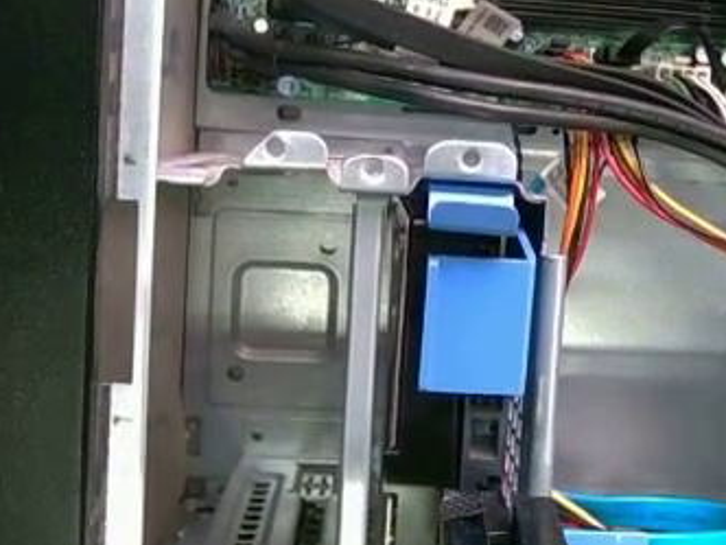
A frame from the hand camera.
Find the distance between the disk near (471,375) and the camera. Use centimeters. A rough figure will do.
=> Roughly 16cm
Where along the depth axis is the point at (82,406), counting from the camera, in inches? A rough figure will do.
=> Roughly 6in
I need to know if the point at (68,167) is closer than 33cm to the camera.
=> Yes
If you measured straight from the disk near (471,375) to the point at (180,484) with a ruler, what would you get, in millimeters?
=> Roughly 167mm
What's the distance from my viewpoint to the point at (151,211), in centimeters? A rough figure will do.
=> Roughly 15cm
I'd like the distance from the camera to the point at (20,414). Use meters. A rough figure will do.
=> Roughly 0.15m
